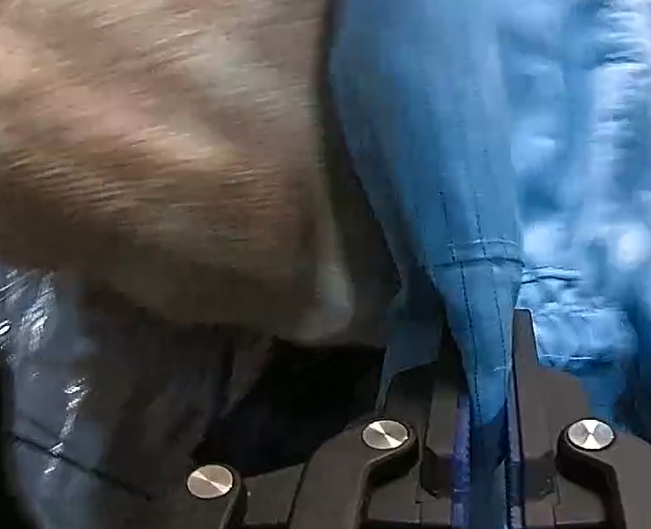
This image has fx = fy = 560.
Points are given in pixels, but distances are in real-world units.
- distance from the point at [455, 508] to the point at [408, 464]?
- 1.1 centimeters
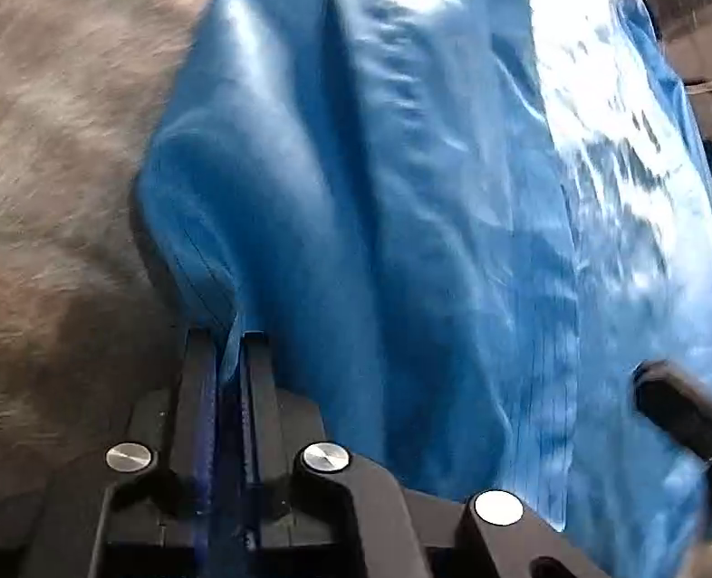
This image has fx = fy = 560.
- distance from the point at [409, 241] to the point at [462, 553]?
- 9.3 centimeters
